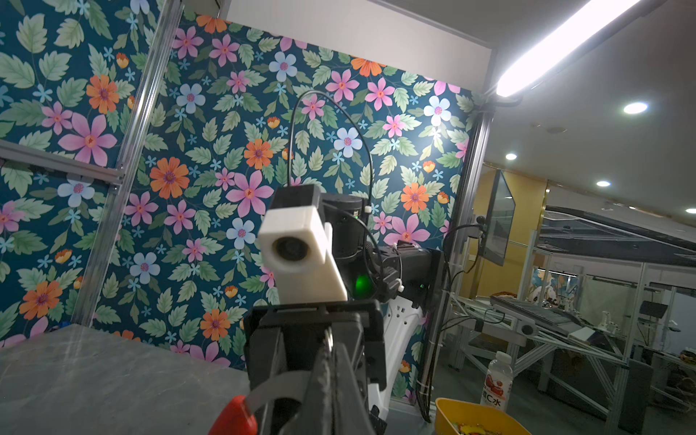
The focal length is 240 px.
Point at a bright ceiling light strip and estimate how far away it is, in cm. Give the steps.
Location: (598, 12)
Edge pixels: (555, 30), (572, 51)
Apparent size = √((572 - 555)² + (51 - 30)²) = 27 px
True size ≈ 5.1 cm
Distance from the camera = focal length × true size / apparent size = 240 × 5.1 / 27 = 45.3 cm
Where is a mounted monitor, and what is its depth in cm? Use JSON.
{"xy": [501, 206], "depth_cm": 65.4}
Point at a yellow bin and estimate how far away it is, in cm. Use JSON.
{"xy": [455, 411], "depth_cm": 65.3}
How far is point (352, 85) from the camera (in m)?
0.752
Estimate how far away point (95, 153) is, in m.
0.640
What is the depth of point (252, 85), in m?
0.748
